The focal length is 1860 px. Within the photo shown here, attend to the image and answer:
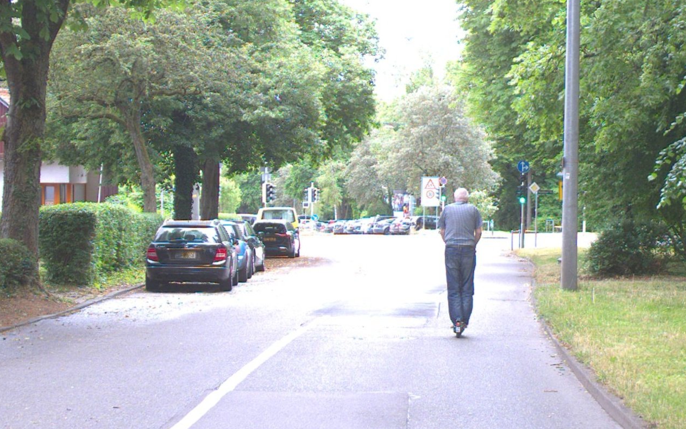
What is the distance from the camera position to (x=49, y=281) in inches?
1199

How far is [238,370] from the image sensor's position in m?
18.4

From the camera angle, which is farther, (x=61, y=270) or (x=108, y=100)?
(x=108, y=100)

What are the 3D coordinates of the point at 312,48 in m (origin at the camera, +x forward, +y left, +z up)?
(59.06, 0.97, 5.21)

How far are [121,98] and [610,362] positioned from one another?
33.9 m

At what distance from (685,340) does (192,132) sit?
37294 millimetres

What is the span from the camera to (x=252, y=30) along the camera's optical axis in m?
59.9

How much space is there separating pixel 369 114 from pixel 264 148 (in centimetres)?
897

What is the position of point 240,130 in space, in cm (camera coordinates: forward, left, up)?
(5711, 312, 255)

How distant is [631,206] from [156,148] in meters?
13.2

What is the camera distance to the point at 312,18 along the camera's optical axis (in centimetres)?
6004

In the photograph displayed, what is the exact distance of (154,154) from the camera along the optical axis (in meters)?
51.4

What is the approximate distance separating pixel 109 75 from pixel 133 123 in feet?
21.0

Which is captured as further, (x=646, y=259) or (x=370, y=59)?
(x=370, y=59)

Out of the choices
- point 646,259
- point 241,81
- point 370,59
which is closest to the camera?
point 646,259

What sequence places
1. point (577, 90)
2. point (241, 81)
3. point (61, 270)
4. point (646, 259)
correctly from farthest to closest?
point (241, 81) > point (646, 259) > point (577, 90) > point (61, 270)

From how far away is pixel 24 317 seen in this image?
88.0 feet

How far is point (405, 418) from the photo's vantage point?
14.4 m

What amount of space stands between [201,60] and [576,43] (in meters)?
13.1

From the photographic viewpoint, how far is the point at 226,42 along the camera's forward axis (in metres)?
50.0

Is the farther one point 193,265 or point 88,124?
point 88,124

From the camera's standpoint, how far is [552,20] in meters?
41.7

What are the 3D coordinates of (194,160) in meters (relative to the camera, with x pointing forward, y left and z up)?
(59.49, 4.75, 1.72)
